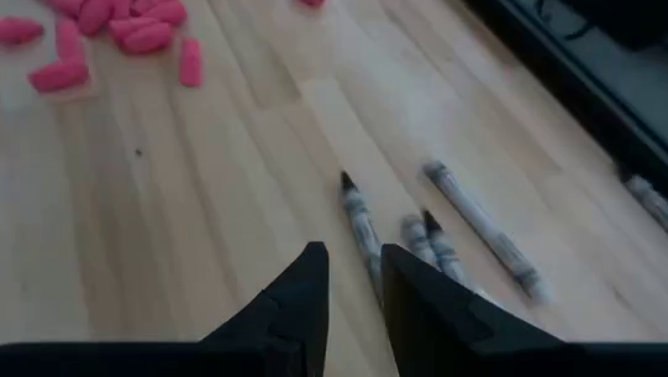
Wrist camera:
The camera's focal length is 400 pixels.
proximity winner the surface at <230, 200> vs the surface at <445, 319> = the surface at <445, 319>
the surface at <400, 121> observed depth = 0.22 m
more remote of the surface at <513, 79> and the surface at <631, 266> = the surface at <513, 79>
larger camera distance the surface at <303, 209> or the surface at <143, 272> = the surface at <303, 209>
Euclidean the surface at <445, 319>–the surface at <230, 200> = 0.13 m
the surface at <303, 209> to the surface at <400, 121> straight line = 0.08 m
